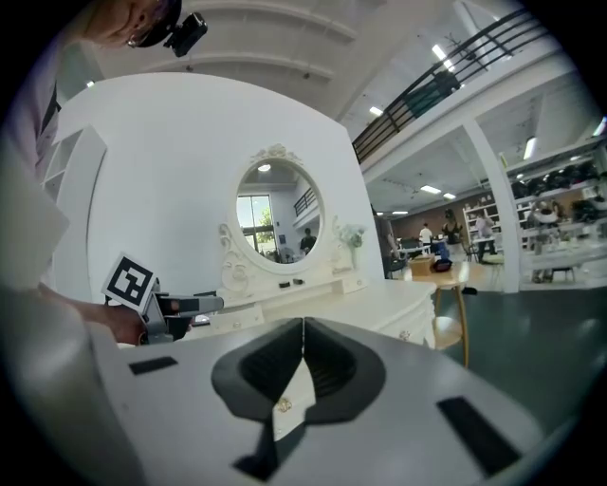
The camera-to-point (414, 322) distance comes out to 395 mm.
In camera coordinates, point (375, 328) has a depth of 330 mm.
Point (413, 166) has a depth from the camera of 2412 mm.
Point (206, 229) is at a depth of 594 mm.
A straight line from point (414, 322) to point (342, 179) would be 888 mm long.
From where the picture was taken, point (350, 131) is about 3953 mm away.
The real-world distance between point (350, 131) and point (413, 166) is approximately 2725 mm.
